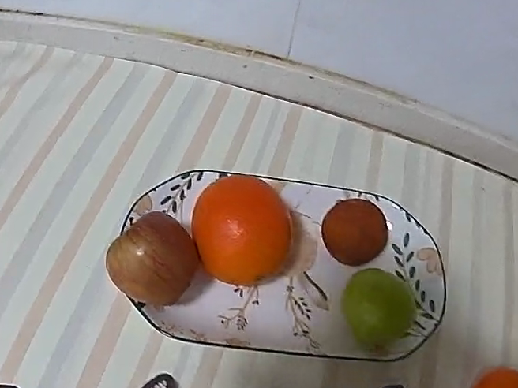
After turning the image 90 degrees clockwise, is the red apple near (152, 259) above or below the green apple near (378, 307)?
(A) above
(B) below
A
In standard image pixel coordinates, would the check x(the red apple near (152, 259)) > x(the brown fruit near (354, 232)) pass?
(A) no
(B) yes
A
Suppose someone pokes the green apple near (378, 307) so it slides left in the picture; does it go away from the centre or toward the centre of the frame?
(A) away from the centre
(B) toward the centre
B
